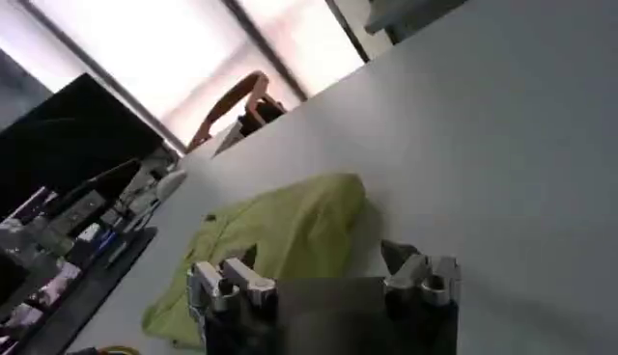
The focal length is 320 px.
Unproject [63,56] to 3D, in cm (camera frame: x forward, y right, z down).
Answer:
(233.3, -184.1, -93.9)

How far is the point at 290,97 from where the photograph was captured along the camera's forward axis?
6.723 feet

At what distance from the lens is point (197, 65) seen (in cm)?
209.3

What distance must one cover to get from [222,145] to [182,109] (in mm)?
1696

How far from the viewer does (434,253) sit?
21.6 centimetres

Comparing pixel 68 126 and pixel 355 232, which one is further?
pixel 68 126

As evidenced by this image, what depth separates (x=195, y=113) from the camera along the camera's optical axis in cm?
240.4

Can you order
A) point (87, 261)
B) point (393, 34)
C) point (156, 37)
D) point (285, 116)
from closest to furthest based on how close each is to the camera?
point (285, 116) → point (87, 261) → point (393, 34) → point (156, 37)

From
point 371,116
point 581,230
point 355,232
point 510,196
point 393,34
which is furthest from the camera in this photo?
point 393,34

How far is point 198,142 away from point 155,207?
111.3 cm

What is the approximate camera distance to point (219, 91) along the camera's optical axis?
86.26 inches

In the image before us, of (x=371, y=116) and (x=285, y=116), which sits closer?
(x=371, y=116)

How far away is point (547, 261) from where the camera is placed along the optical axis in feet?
0.547

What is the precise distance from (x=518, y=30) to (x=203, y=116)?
7.657ft

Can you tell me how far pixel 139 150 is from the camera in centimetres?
112.9

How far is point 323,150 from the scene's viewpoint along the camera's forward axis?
44.3 centimetres

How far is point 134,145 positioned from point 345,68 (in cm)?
118.3

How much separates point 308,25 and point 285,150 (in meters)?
1.393

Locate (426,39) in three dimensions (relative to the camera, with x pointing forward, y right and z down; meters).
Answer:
(0.484, 0.173, -0.220)

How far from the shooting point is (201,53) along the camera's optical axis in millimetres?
2020

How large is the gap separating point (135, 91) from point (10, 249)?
8.626 ft

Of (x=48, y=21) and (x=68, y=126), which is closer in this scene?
(x=68, y=126)

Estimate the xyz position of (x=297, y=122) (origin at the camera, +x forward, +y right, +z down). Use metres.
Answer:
(0.608, -0.028, -0.117)
